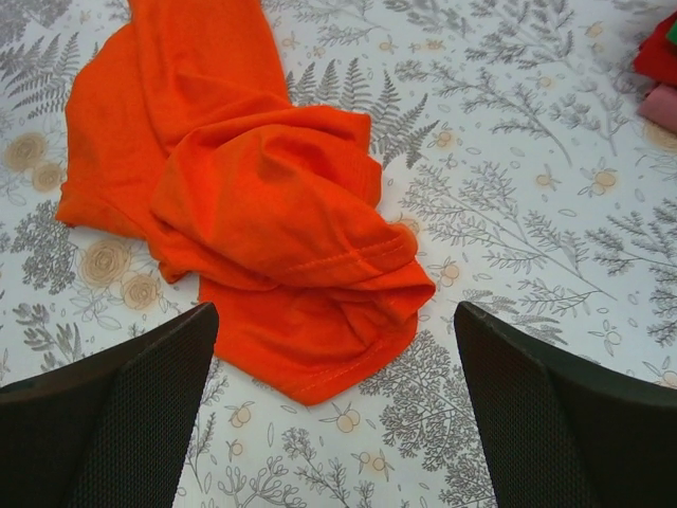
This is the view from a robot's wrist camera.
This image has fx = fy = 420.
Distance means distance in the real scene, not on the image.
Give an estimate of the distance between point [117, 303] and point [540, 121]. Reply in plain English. Just about 0.344 m.
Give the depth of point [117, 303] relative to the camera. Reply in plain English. Roughly 0.303 m.
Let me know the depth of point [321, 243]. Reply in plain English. Maybe 0.237 m.
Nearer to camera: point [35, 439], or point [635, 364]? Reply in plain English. It looks like point [35, 439] is nearer.
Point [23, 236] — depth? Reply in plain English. It's about 0.333 m away.
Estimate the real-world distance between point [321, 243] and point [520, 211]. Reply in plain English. Close to 0.151 m.
